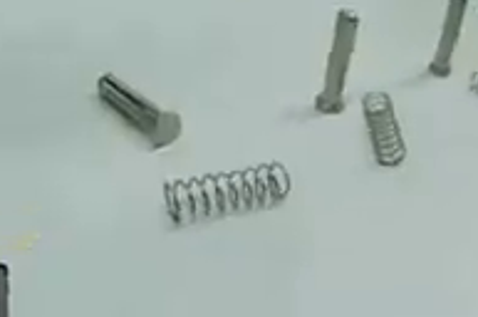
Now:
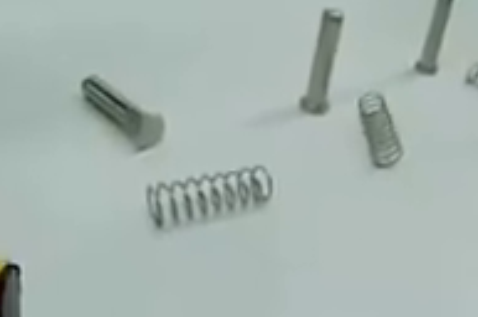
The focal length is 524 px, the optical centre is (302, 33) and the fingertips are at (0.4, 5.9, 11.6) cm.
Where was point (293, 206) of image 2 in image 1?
[308, 203]
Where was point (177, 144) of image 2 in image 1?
[193, 142]
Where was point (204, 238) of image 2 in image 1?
[219, 235]
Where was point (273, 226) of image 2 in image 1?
[288, 223]
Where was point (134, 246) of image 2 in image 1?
[149, 241]
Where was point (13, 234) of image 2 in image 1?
[22, 230]
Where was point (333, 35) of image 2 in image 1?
[349, 36]
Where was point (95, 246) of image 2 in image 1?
[108, 241]
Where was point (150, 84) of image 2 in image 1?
[164, 83]
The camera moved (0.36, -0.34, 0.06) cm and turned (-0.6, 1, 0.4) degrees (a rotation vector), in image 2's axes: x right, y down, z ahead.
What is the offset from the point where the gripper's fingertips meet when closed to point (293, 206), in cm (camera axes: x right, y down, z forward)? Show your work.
Same point in image 1: (308, 203)
Lens distortion: small
With the camera's turn undone = (308, 203) rotated by (0.6, -1, -0.4) degrees = (300, 197)
Parallax in y = 197 - 206 = -9 px, too small to triangulate
Depth: about 22.0 cm
Right of the camera: about -0.4 cm
Down from the camera: about 7.5 cm
From the fingertips = (right, down, depth) - fingertips = (-0.4, 7.5, 22.0) - (0.4, 5.9, 11.6) = (-0.8, 1.6, 10.4) cm
Is that point where the fingertips would close? no
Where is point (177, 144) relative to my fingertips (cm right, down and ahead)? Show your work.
Same point in image 1: (193, 142)
Lens distortion: small
With the camera's turn undone = (193, 142) rotated by (0.6, -1, -0.4) degrees = (184, 137)
Parallax in x = 184 - 177 = 7 px, too small to triangulate
Depth: about 24.7 cm
Right of the camera: about -6.1 cm
Down from the camera: about 5.4 cm
From the fingertips = (right, down, depth) - fingertips = (-6.1, 5.4, 24.7) - (0.4, 5.9, 11.6) = (-6.5, -0.5, 13.1) cm
Is that point where the fingertips would close? no
